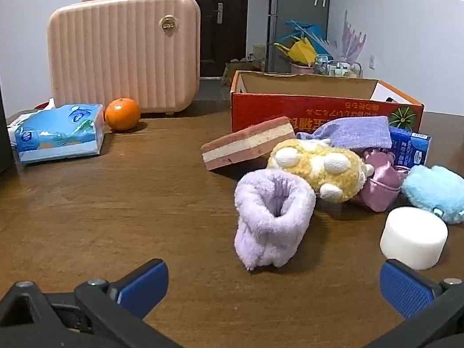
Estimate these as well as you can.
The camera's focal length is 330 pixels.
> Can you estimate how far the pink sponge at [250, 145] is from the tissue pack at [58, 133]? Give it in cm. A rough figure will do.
29 centimeters
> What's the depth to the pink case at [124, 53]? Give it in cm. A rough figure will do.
54 centimeters
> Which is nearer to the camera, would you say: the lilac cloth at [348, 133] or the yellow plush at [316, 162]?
the yellow plush
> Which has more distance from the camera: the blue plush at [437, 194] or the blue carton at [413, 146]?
the blue carton
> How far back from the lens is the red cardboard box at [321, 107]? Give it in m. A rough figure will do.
0.52 meters
